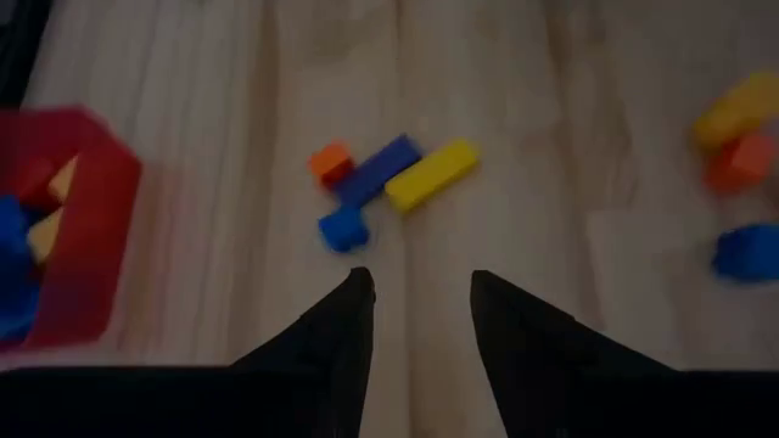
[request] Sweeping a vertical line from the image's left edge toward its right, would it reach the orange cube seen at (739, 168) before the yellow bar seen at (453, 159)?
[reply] no
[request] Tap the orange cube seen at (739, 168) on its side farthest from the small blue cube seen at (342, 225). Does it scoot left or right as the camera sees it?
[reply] left
